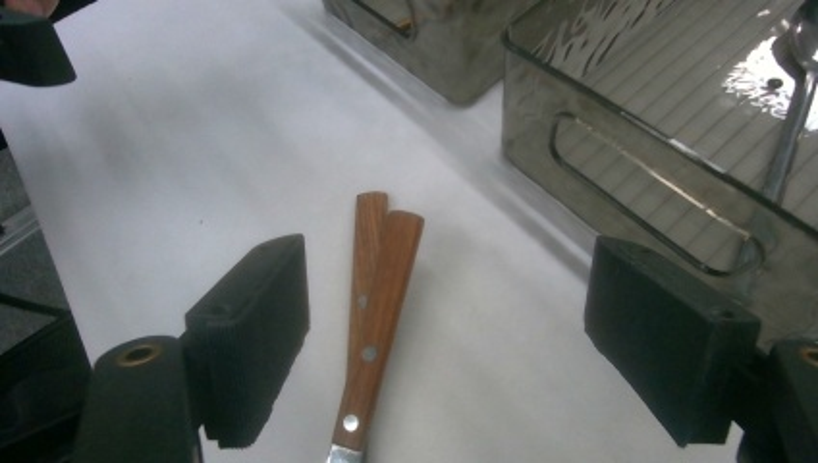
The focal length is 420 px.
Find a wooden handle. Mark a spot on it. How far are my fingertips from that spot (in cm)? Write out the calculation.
Where the fingertips would meet: pixel (441, 256), depth: about 11.2 cm
Wooden handle: pixel (373, 330), depth: about 17.2 cm
Forward = object depth - fingertip depth = 17.2 - 11.2 = 6.0 cm
Right of the fingertips: about -2.3 cm
Down from the fingertips: about 3.4 cm
Distance = sqrt(forward^2 + right^2 + down^2) = sqrt(6.0^2 + (-2.3)^2 + 3.4^2) = 7.3 cm
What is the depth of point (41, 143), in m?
0.29
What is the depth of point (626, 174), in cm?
21.1
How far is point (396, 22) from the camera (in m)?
0.24
